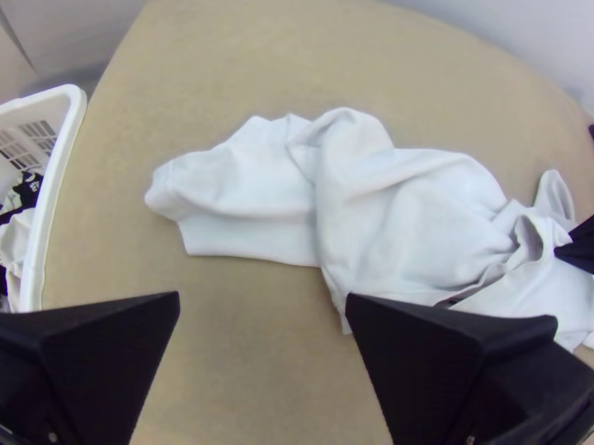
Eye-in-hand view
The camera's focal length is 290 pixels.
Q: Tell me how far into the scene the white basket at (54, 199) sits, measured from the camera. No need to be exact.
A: about 20 cm
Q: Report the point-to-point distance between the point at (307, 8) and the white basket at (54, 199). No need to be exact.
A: about 40 cm
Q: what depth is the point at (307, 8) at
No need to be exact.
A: about 32 cm
